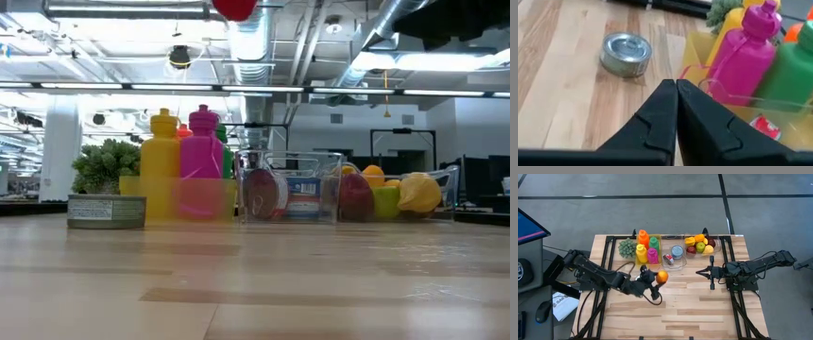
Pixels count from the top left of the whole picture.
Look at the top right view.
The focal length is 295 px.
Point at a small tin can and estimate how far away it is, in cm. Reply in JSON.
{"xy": [626, 52], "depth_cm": 49.0}
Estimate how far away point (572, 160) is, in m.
0.035
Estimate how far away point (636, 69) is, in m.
0.484
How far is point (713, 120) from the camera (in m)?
0.072
